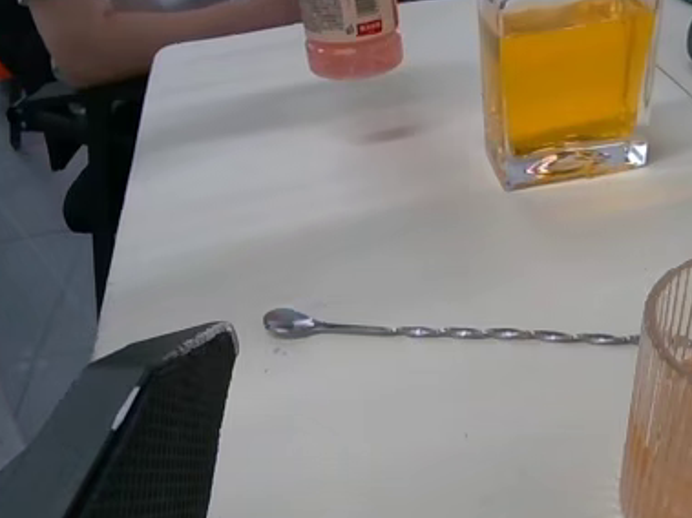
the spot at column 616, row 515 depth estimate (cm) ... 25.0
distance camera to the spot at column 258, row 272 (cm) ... 38.8
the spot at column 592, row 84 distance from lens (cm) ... 38.3
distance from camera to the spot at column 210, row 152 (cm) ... 49.8
